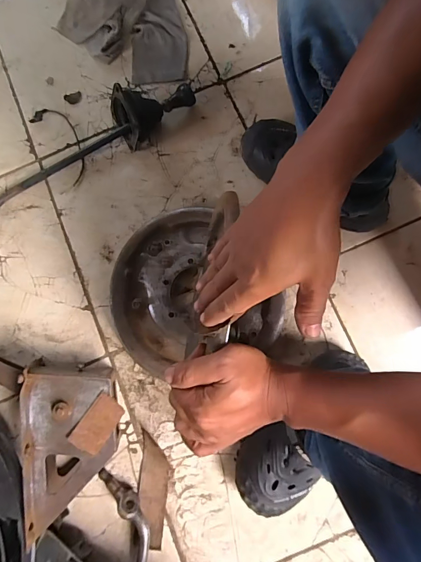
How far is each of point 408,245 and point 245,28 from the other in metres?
0.518

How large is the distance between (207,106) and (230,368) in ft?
1.724

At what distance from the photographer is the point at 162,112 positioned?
62.5cm

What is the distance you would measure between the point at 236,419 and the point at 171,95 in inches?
21.84

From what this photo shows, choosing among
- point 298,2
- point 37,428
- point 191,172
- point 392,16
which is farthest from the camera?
point 191,172

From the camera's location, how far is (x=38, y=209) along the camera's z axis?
2.158 feet

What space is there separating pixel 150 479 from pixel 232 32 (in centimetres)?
83.5

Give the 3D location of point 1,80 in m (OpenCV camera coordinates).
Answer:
(-0.427, -0.410, 0.646)

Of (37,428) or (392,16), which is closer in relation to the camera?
(392,16)

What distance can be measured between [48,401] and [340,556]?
52.2 centimetres

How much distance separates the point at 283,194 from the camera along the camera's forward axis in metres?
0.247

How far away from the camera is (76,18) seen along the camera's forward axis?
0.625 m

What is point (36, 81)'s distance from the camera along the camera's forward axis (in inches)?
25.45

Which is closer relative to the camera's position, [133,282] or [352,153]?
[352,153]

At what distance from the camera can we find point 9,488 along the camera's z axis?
58.6 cm

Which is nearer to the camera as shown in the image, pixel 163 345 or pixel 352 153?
pixel 352 153

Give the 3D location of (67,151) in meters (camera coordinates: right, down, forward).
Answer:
(-0.280, -0.257, 0.651)

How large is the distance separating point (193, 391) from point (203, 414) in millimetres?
20

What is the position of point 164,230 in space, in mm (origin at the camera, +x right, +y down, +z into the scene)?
(-82, -96, 625)

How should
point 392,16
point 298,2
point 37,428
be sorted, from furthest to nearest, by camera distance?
point 37,428, point 298,2, point 392,16

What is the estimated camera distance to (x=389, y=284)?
2.114 feet

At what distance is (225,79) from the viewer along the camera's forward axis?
64.6 cm

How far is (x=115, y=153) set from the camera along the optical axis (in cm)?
65.6
